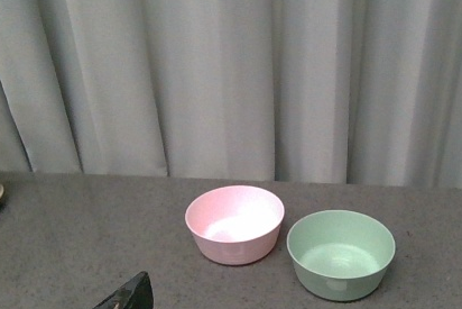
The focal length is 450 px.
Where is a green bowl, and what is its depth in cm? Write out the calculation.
Location: (342, 251)
Edge pixels: (290, 255), (393, 255)
Apparent span = 393 - 290 = 103 px
True span ≈ 11.4 cm
Depth = focal length × true span / apparent span = 450 × 11.4 / 103 = 49.8 cm
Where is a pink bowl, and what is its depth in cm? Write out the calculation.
Location: (233, 223)
Edge pixels: (187, 225), (279, 225)
Apparent span = 279 - 187 = 92 px
True span ≈ 11.3 cm
Depth = focal length × true span / apparent span = 450 × 11.3 / 92 = 55.3 cm
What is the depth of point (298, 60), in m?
0.634
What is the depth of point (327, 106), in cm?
64.8
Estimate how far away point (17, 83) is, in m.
0.631
